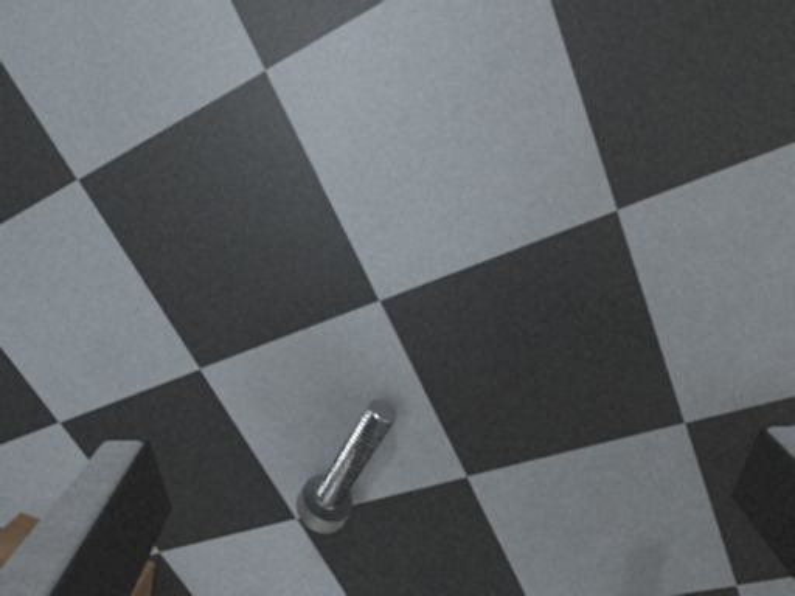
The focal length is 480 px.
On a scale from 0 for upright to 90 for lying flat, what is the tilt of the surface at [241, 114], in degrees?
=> 90 deg
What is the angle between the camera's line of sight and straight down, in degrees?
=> 24 deg
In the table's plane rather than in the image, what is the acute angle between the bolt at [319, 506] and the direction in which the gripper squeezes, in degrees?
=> 61 deg
